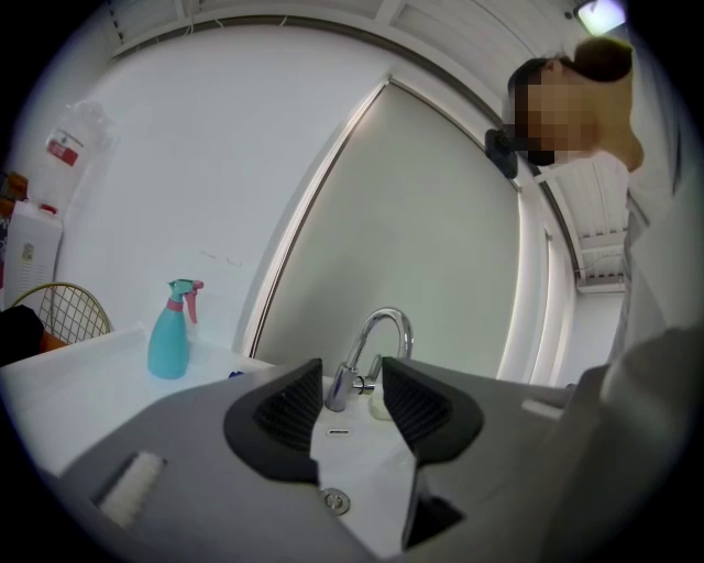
Guess how far the point at (377, 213) is from the lens. -> approx. 621 mm
Estimate the distance from the camera to the point at (253, 317). -> approx. 462 mm
Depth-wise, the faucet seen at (342, 385) or the point at (471, 297): which comes first? -> the faucet seen at (342, 385)
I'd like to know how much farther the point at (420, 287) is than the point at (270, 185) from where the camera is. -> approx. 319 mm
Give the 3D distance separating the faucet seen at (342, 385) and the point at (253, 317). -> approx. 339 mm
Tell me the distance from the viewpoint to the point at (204, 267). -> approx. 293 mm
depth of the point at (267, 244) -> approx. 342 mm
